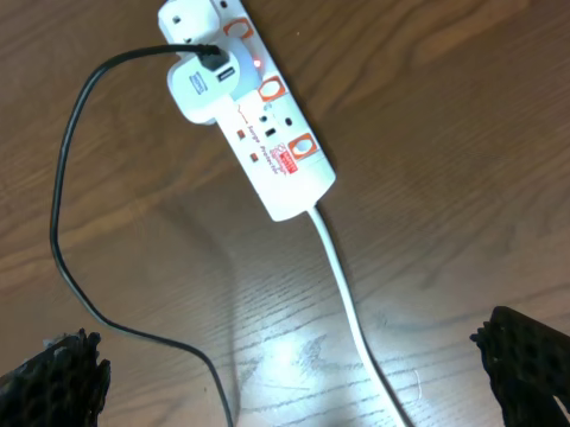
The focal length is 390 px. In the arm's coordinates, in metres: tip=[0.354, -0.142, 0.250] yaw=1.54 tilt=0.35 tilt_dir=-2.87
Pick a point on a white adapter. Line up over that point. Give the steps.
White adapter: at (230, 93)
Going straight down, the gripper lands at: (309, 223)
Gap right in the picture ≈ -0.058 m
Gap up in the picture ≈ 0.104 m
Picture right, in the arm's axes = (cos(yaw), sin(yaw)) = (cos(1.54), sin(1.54)) = (0.031, 1.000)
Picture up, in the arm's axes = (-sin(yaw), cos(yaw)) = (-1.000, 0.031)
Move = gap right · picture right + gap up · picture up = -0.058 · (0.031, 1.000) + 0.104 · (-1.000, 0.031) = (-0.106, -0.055) m
Goal = tip + move = (0.354, -0.142) + (-0.106, -0.055) = (0.248, -0.197) m
Distance to move = √((-0.106)² + (-0.055)²) = 0.119 m
Lined up already (within 0.02 m)? 0.119 ≥ 0.02, so no
